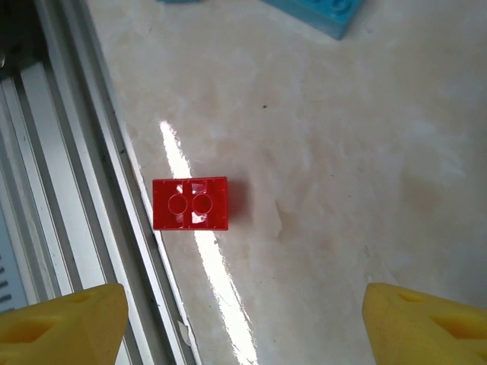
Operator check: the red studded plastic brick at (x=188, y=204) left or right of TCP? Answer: left
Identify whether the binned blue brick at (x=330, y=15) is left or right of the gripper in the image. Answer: right
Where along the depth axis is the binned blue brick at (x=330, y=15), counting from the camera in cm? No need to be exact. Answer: 17cm
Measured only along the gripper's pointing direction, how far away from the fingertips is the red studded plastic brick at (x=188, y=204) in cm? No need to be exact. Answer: 9cm
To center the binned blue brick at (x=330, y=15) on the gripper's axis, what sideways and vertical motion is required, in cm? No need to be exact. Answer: right 5cm, then up 9cm
